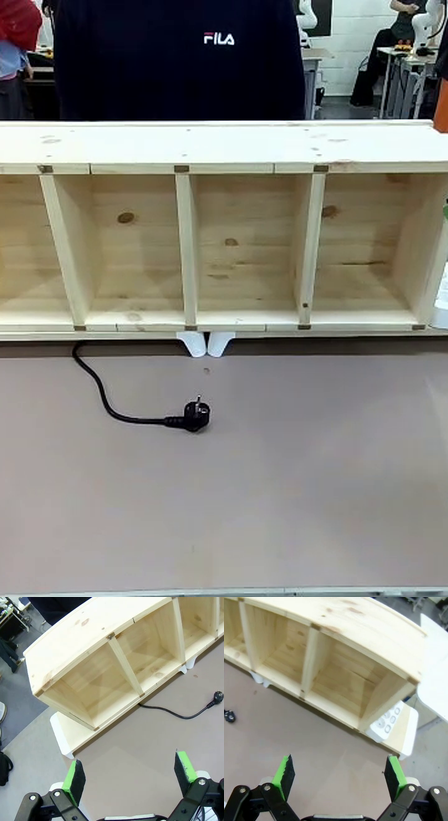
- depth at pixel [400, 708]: 22.2 inches
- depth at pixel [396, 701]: 13.2 inches
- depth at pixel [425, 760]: 66.7 inches
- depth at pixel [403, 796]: 3.2 inches
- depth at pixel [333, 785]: 18.8 inches
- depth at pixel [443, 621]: 149.0 inches
